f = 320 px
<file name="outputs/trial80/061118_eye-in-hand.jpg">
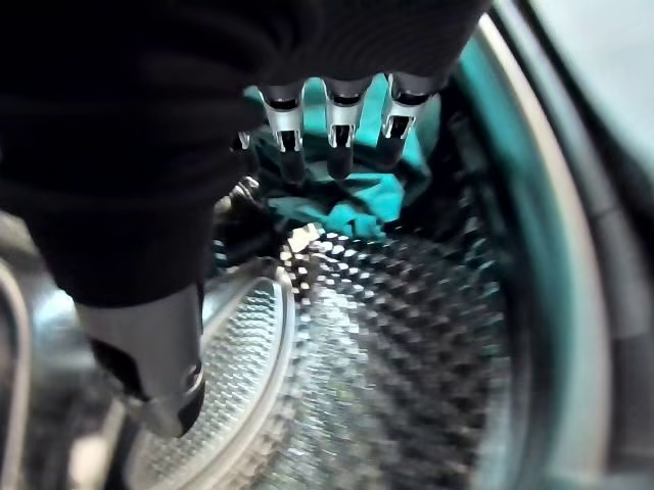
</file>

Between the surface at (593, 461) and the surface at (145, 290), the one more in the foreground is the surface at (145, 290).
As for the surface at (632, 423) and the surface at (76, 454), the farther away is the surface at (76, 454).
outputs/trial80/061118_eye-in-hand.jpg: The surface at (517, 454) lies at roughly 13.8 cm from the camera.
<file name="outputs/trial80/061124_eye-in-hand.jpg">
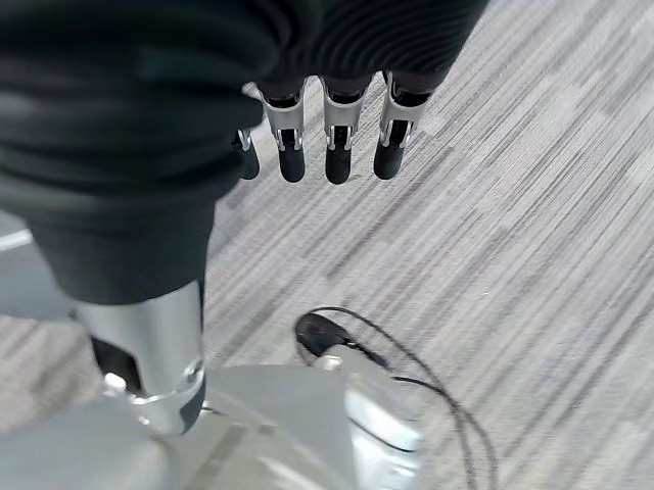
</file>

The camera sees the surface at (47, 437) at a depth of 20.2 cm.
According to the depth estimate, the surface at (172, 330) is 6.9 cm from the camera.
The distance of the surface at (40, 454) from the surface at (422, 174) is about 64.3 cm.
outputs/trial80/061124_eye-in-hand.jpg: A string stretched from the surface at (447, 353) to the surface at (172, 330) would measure 55.3 cm.
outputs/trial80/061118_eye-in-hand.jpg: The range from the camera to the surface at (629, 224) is 11.5 cm.
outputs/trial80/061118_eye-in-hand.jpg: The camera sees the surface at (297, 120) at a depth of 14.0 cm.
